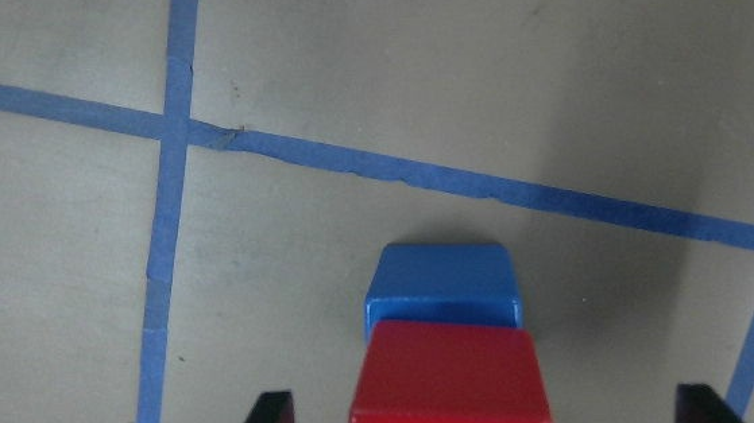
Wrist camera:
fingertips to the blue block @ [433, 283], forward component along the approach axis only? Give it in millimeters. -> around 49 millimeters
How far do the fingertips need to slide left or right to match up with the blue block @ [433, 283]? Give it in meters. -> left by 0.012 meters
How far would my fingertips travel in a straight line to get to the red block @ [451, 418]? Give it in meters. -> around 0.012 meters
